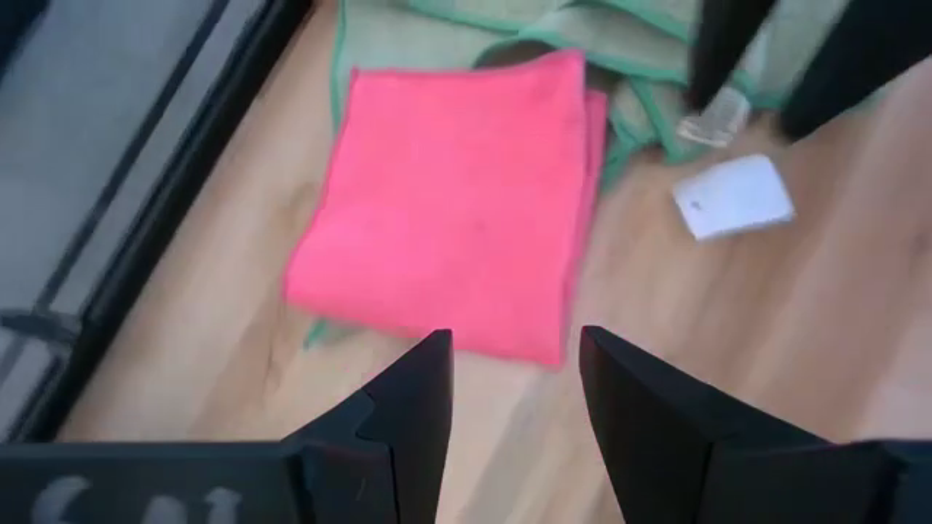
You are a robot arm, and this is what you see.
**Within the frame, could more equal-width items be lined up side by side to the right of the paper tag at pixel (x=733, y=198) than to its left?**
No.

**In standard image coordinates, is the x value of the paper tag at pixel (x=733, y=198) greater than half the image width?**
Yes.

